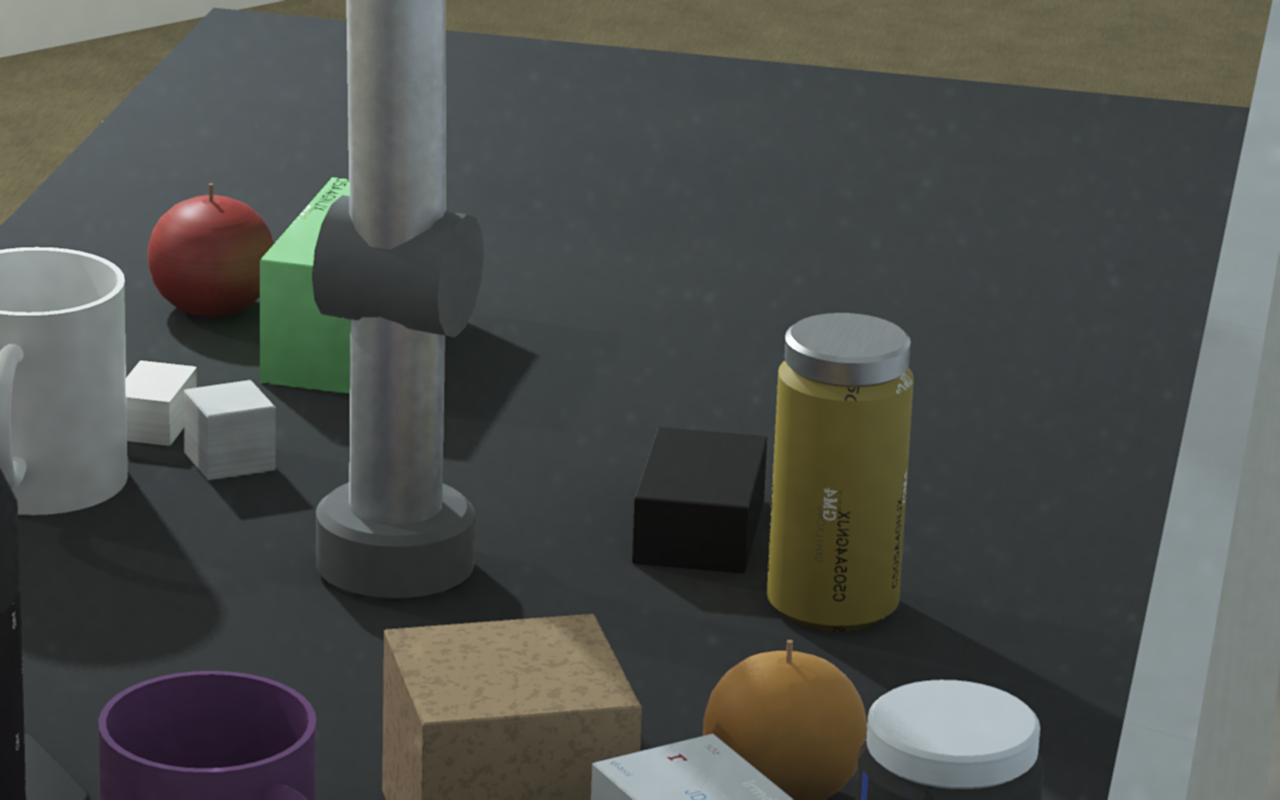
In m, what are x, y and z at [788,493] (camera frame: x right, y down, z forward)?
(0.070, 0.044, 1.962)

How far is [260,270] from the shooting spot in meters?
2.208

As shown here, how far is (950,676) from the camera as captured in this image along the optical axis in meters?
1.944

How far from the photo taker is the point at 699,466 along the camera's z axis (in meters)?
2.065

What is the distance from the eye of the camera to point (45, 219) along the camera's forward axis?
8.025ft

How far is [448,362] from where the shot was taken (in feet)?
7.444

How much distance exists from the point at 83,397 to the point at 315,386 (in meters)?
0.196

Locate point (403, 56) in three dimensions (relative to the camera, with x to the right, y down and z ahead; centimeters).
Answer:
(-10.7, -15.6, 189.6)

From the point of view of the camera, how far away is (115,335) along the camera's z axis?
206.7 cm

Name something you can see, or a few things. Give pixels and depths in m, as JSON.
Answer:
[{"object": "jar", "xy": [950, 745], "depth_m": 1.651}]

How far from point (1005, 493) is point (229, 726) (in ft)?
1.753

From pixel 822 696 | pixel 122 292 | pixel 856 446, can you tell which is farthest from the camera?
pixel 122 292

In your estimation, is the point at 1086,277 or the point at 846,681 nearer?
the point at 846,681

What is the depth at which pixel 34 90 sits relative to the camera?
4.804 m

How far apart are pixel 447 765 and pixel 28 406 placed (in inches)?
16.51

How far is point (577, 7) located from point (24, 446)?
3145mm

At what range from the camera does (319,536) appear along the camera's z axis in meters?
2.006
